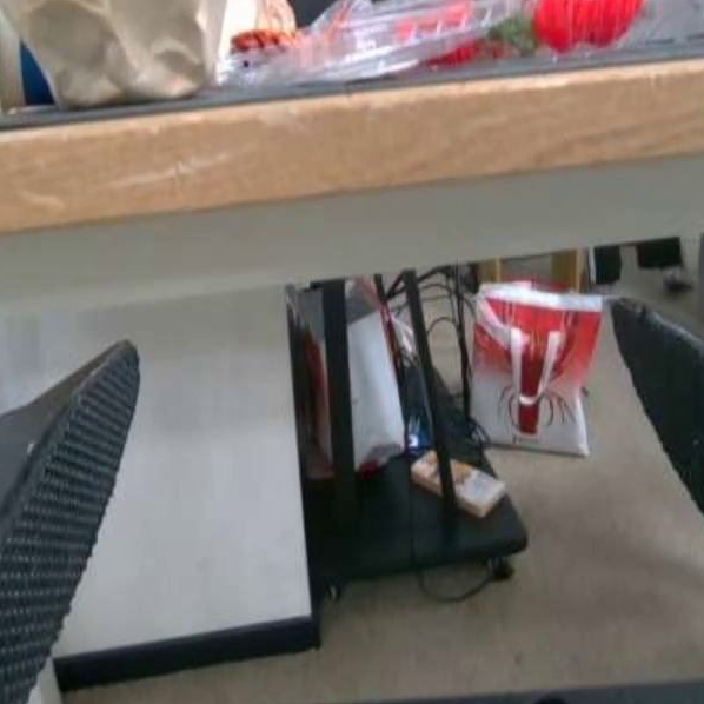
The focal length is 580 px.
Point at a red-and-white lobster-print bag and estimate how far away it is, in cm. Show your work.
Pixel: (533, 332)
Edge pixels: (472, 360), (588, 371)
Apparent size = √((588 - 472)² + (371 - 360)²) = 117 px
Physical size ≈ 27.2 cm
Distance from the camera = focal length · physical size / apparent size = 580 · 27.2 / 117 = 134.8 cm
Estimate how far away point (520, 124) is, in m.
0.175
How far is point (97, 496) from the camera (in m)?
0.100
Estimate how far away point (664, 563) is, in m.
1.125
